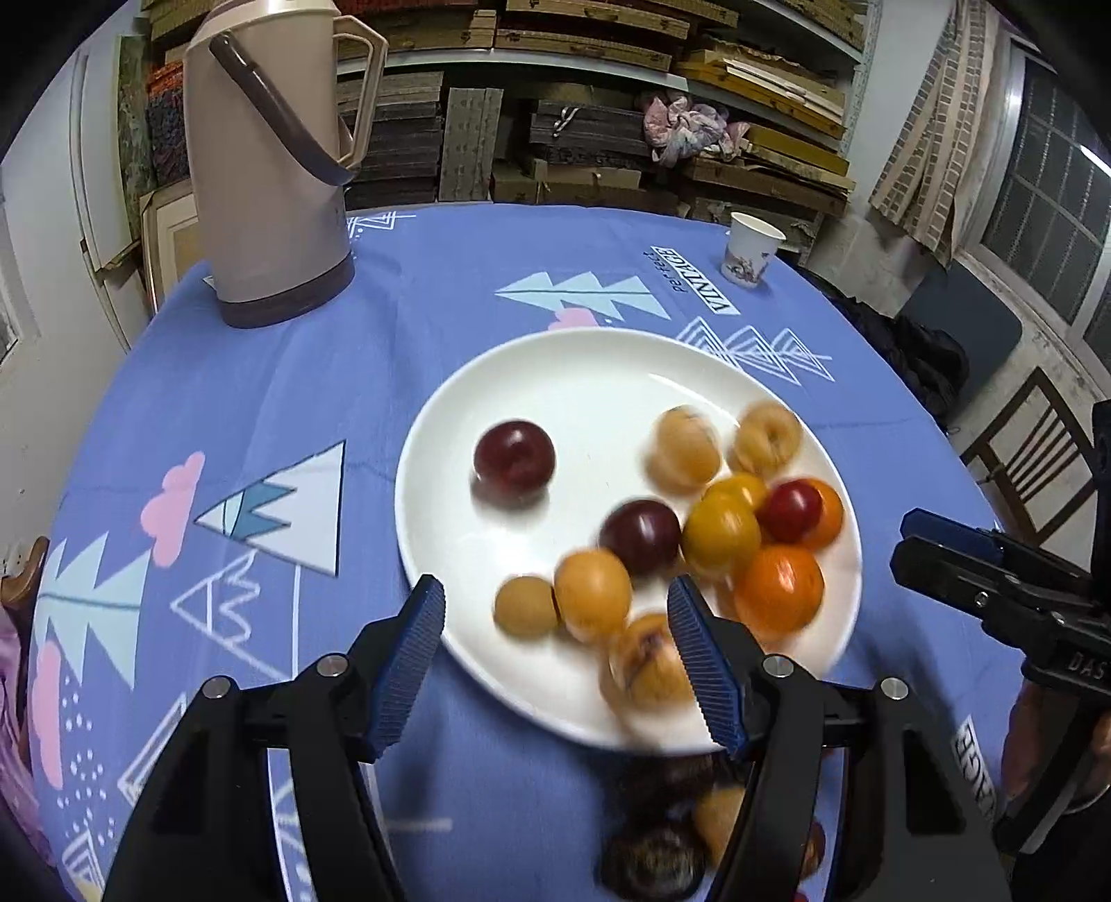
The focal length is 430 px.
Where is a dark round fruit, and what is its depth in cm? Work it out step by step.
Position in the image: (642, 531)
Edges: (616, 508), (671, 562)
Apparent size = sqrt((671 - 616)^2 + (562 - 508)^2) = 77 px
True size ≈ 3.5 cm
Distance from the camera = focal length * true size / apparent size = 430 * 3.5 / 77 = 19.5 cm
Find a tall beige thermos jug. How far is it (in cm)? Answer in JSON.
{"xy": [252, 211], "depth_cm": 23.8}
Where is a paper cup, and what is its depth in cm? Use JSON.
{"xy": [754, 239], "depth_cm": 41.9}
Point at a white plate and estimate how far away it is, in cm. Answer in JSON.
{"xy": [596, 386], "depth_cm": 28.2}
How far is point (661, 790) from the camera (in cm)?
12.1
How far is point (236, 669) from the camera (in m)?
0.149
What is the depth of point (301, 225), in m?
0.278
